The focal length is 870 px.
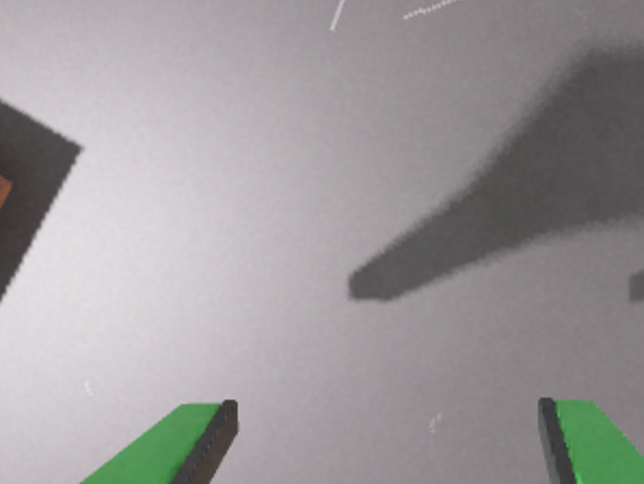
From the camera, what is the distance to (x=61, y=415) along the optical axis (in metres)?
0.197

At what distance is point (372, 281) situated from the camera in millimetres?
180

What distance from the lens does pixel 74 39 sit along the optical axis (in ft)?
0.584

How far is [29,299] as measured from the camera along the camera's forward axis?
19.2 cm
